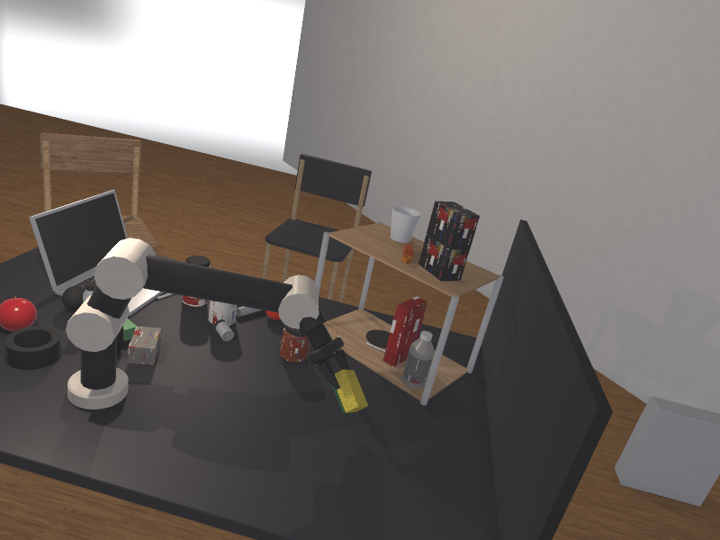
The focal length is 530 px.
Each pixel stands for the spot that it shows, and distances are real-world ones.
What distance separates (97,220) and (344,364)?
942mm

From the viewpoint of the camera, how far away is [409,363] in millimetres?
1380

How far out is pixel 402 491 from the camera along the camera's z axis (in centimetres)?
106.2

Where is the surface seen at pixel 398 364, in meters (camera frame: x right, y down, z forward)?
(0.106, 0.262, 1.476)

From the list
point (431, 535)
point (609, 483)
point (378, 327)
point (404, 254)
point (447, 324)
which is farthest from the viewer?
point (609, 483)

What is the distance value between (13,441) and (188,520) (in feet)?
2.834

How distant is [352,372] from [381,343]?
35.7 centimetres

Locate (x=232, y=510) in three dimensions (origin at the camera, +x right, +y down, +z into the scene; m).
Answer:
(-0.226, 0.428, 0.942)

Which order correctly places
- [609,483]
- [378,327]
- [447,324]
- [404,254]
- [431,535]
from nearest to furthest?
[431,535]
[447,324]
[404,254]
[378,327]
[609,483]

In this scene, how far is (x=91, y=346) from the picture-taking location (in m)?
1.044

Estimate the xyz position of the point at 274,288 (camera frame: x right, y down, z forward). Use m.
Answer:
(-0.184, 0.040, 1.149)

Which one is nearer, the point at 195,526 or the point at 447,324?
the point at 447,324

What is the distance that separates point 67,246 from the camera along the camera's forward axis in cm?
150.8

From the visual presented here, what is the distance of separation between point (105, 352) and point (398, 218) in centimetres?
79.8

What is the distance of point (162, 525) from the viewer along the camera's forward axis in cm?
166.2

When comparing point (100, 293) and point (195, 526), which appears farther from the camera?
point (195, 526)

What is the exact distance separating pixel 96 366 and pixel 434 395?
80.2 cm

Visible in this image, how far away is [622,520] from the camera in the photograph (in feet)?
6.810

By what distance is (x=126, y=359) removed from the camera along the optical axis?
1270 millimetres

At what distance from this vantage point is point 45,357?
1179 millimetres

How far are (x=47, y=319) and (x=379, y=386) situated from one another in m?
0.866

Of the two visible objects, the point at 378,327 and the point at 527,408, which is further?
the point at 378,327

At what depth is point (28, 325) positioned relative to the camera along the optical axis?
1276 millimetres
